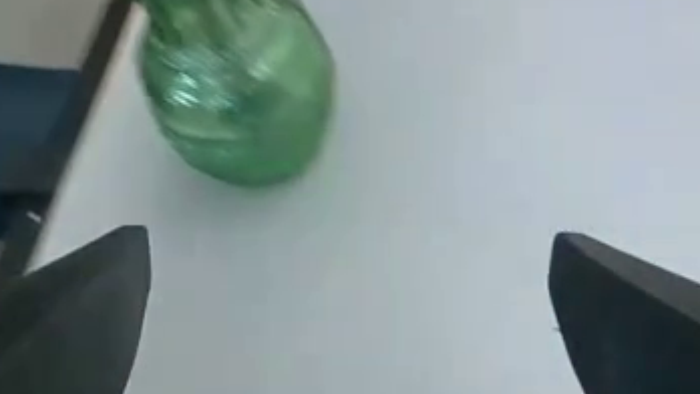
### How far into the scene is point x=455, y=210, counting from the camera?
10.7 in or so.

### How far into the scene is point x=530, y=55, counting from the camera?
11.7 in or so.

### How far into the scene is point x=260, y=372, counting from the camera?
10.0 in or so.

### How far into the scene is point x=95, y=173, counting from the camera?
11.8 in or so.

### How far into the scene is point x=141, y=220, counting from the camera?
11.3 in or so.

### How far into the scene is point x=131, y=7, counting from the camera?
13.6 in or so.

